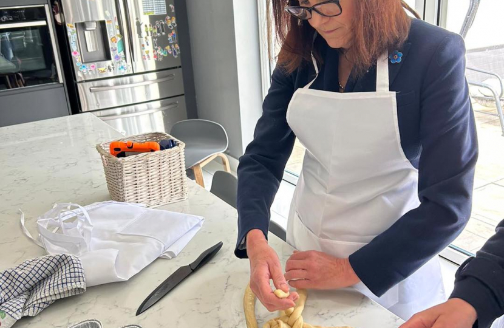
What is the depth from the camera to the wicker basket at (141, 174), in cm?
122.1
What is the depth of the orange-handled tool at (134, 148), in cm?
122.7
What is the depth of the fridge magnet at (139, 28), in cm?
327.1
